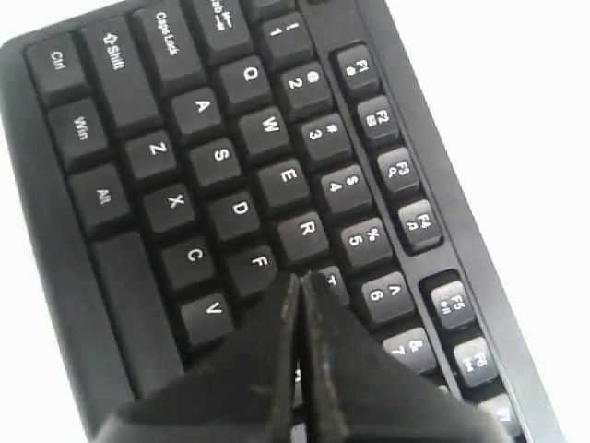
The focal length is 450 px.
- How much deeper does the spot at [122, 47] sit in the image than the spot at [323, 301]?
- approx. 0.056 m
- What's the depth of the spot at [60, 403] in this frame?
- approx. 0.157 m
- How far is the spot at [514, 31] from me, looking through this camera?
- approx. 0.180 m
- depth from camera for the spot at [514, 325]
- approx. 0.151 m
- What's the camera's distance to the spot at [377, 327]?
- approx. 0.148 m
- Tell me how far it is between the spot at [514, 325] and the spot at [323, 301].
- approx. 0.087 m
